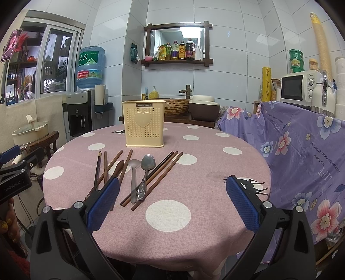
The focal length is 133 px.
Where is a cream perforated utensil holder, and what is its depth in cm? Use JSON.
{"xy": [144, 123], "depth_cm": 42.1}
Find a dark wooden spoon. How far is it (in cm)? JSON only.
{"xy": [117, 170], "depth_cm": 28.3}
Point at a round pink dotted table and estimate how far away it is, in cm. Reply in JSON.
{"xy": [194, 189], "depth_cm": 24.7}
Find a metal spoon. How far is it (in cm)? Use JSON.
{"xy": [146, 167], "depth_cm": 31.0}
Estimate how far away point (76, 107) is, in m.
0.885
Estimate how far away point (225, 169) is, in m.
0.317
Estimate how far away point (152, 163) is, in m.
0.322
